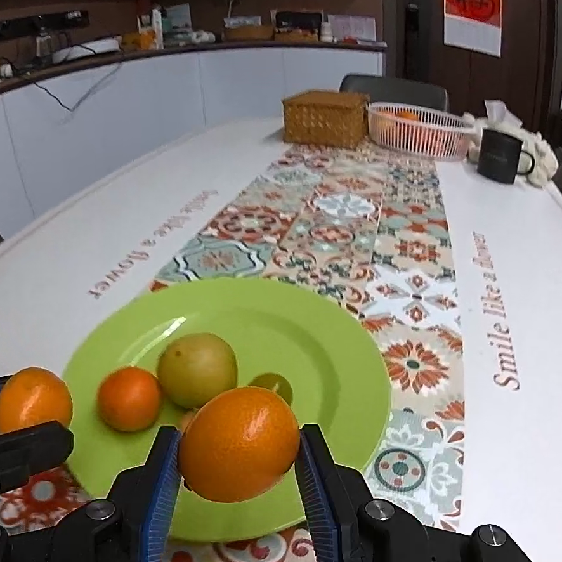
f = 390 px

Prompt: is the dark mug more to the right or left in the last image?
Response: Right

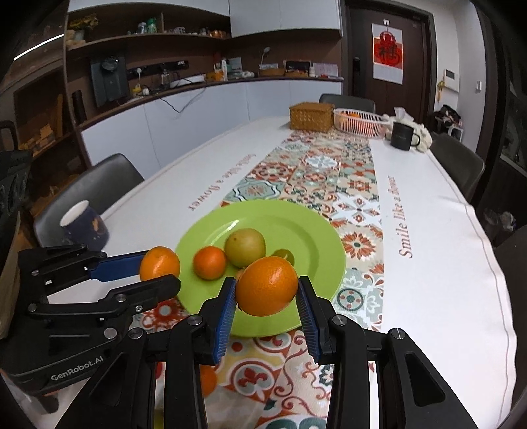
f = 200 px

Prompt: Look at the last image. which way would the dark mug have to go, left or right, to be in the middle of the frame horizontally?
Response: Left

